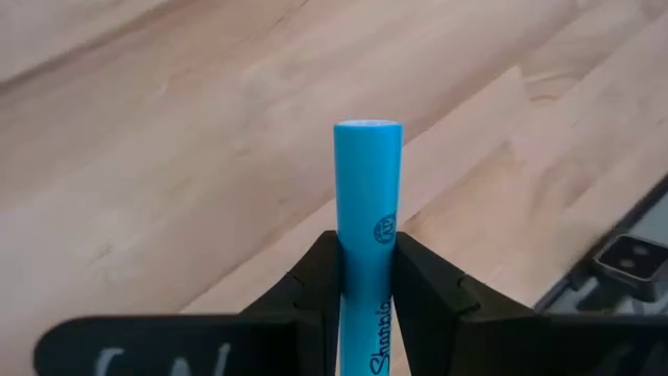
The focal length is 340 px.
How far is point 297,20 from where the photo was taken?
0.198 m

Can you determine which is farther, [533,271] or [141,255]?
[533,271]

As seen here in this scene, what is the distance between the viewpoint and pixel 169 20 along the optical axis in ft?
0.573

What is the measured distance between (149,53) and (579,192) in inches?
13.88

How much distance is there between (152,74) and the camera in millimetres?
176

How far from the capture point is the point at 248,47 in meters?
0.191

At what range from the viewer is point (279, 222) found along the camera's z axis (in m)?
0.212

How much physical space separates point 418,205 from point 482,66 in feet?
0.373

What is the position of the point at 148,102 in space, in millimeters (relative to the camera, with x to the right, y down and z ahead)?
(-99, -47, 177)

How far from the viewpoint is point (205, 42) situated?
182 mm

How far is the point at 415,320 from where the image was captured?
0.079m

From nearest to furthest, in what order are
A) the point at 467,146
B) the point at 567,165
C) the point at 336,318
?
the point at 336,318
the point at 467,146
the point at 567,165

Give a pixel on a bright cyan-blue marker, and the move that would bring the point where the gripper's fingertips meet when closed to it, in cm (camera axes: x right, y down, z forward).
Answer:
(364,198), offset (-0.3, -1.7, -2.1)

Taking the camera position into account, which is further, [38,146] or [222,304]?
[222,304]

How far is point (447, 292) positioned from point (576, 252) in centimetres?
32.5

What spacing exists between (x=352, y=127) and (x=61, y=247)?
17.7cm

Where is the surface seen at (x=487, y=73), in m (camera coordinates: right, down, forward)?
(0.113, -0.088, 0.251)

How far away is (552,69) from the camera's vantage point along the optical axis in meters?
0.273
